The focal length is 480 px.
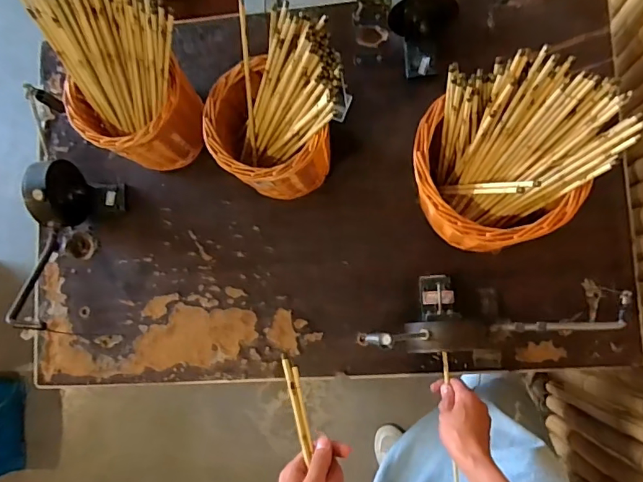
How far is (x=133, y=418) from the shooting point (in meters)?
1.645

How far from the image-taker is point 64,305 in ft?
2.875

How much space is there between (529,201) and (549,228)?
52 millimetres

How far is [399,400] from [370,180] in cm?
93.0

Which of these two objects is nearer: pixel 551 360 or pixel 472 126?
pixel 472 126

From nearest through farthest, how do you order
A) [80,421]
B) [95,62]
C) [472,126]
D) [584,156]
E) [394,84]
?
1. [584,156]
2. [472,126]
3. [95,62]
4. [394,84]
5. [80,421]

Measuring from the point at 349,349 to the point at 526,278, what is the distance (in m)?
0.308

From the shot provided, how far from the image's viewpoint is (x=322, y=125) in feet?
2.183

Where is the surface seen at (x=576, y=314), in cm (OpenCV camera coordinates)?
(39.7, 11.4, 73.4)

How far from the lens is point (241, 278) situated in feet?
2.701

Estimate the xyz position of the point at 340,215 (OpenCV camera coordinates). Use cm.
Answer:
(3.2, -4.0, 80.7)

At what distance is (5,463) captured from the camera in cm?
158.4

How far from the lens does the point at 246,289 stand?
0.819m

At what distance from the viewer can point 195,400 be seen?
1620mm

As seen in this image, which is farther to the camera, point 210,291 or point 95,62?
point 210,291

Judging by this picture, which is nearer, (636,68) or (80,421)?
(636,68)

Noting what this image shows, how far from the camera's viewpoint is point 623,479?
78.6cm

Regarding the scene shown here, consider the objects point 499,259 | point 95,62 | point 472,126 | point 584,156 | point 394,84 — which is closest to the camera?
point 584,156

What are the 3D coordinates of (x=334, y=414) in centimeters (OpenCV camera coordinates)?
(4.3, 55.2, 149.1)

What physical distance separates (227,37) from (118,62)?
0.783 ft

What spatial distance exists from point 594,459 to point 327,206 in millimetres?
737

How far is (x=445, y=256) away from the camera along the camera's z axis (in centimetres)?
77.8

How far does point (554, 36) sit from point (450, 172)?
0.366 meters
